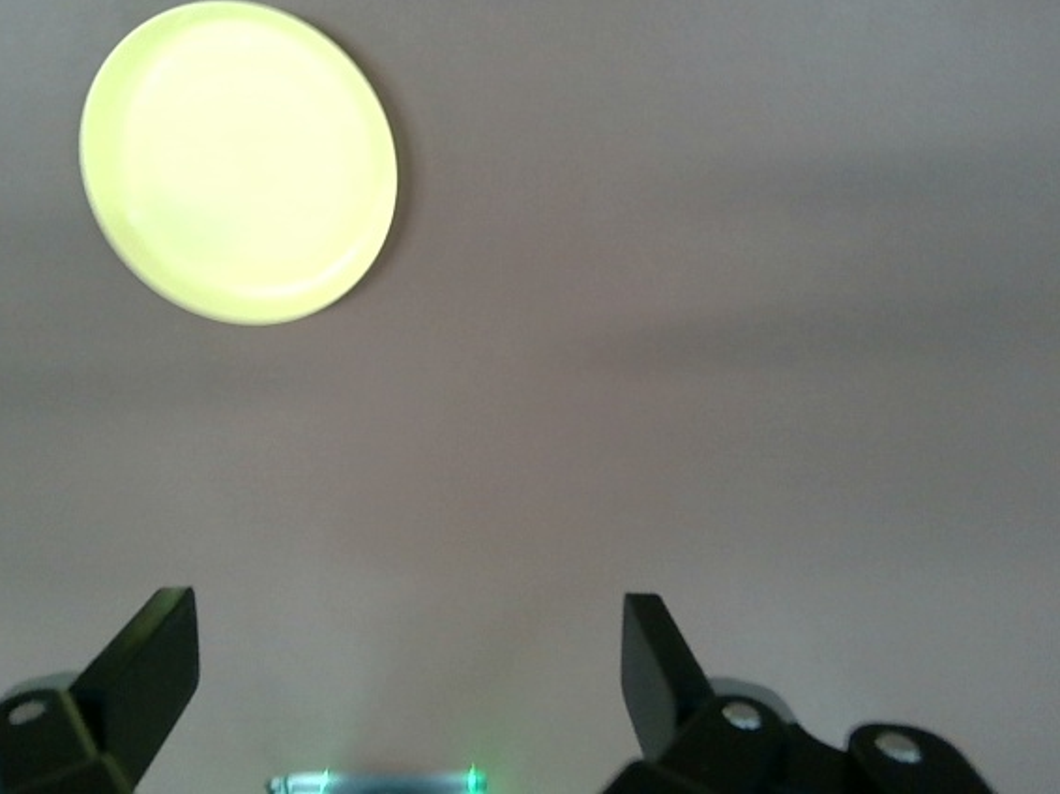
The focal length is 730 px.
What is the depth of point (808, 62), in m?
0.410
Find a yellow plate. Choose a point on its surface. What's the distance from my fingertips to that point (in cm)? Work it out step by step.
Where the fingertips would meet: at (417, 611), depth ≈ 16.4 cm
Yellow plate: at (242, 167), depth ≈ 43.6 cm
Forward = object depth − fingertip depth = 43.6 − 16.4 = 27.2 cm
Right of the fingertips ≈ -12.3 cm
Down from the fingertips ≈ -16.8 cm
Straight-line distance = √(forward² + right² + down²) = √(27.2² + (-12.3)² + (-16.8)²) = 34.3 cm
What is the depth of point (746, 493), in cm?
52.1
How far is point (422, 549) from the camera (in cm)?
54.4
